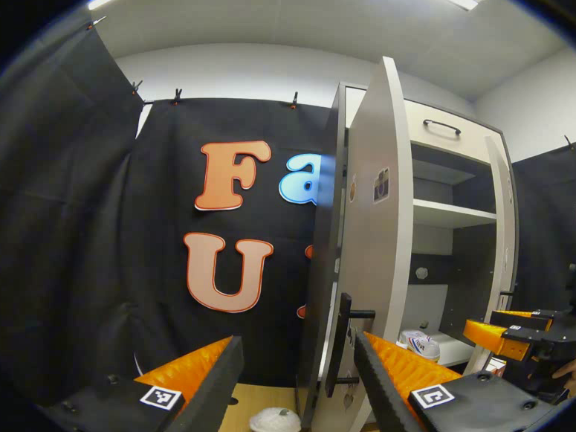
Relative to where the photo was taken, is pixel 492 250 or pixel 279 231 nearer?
pixel 492 250

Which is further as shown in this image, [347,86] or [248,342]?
[248,342]

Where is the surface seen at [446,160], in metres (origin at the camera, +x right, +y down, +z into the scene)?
(0.443, -0.184, 0.547)

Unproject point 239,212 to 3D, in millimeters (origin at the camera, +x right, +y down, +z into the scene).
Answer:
(-173, -16, 837)

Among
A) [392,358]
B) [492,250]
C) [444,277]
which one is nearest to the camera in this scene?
[392,358]

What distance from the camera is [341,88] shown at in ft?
1.693

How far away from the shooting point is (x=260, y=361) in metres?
0.794

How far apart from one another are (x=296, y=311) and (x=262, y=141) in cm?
75.3

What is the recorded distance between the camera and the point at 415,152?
1.810 ft

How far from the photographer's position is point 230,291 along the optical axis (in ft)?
2.640

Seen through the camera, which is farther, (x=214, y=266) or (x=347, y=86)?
(x=214, y=266)

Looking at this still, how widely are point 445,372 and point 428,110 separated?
0.677m

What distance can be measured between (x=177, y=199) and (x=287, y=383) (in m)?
0.989

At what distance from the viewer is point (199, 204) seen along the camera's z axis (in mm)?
831

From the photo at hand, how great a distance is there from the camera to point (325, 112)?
968 mm

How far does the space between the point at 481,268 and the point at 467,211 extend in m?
0.235

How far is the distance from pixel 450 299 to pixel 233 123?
1.151m

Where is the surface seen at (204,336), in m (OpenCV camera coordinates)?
(-0.328, 0.523, 0.771)

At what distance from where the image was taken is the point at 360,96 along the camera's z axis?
1.682ft

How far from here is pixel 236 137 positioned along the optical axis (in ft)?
2.964

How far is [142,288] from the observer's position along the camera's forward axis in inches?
27.87

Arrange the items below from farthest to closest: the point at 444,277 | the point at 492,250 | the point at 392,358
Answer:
the point at 444,277 > the point at 492,250 > the point at 392,358

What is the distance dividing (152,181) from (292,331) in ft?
2.787
